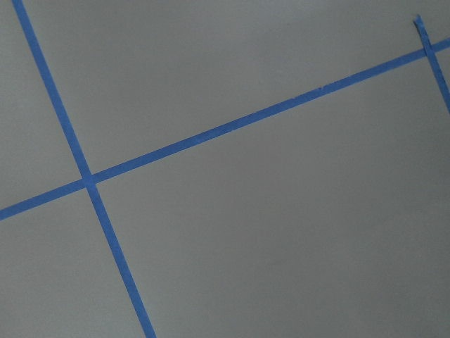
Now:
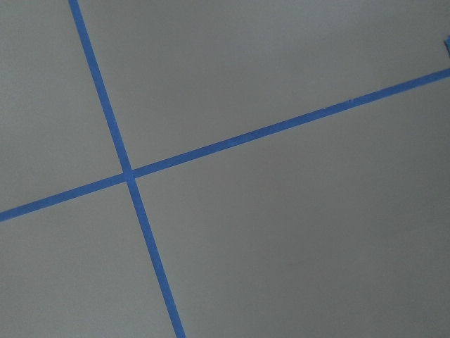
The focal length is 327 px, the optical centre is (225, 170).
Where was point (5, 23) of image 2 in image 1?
out of view
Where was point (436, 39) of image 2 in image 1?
[405, 20]
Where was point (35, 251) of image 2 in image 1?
out of view
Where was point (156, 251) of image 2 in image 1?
[123, 260]
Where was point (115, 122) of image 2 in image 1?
[70, 124]
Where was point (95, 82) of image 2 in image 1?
[45, 82]
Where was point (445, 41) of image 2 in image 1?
[415, 21]
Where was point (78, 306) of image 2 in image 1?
[42, 325]
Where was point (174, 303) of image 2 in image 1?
[147, 314]
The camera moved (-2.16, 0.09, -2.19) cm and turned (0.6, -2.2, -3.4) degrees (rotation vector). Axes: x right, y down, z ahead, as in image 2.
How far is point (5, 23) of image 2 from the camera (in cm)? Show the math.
Match in image 1: out of view, so can't triangulate
Depth by eye ≈ 36.4 cm
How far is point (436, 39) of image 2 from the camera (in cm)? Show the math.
Match in image 1: (405, 20)
Lens distortion: small
Without the rotation = (405, 20) rotated by (-0.6, 2.2, 3.4) degrees = (430, 32)
Parallax in y = 32 - 39 = -7 px, too small to triangulate
Depth by eye ≈ 38.2 cm
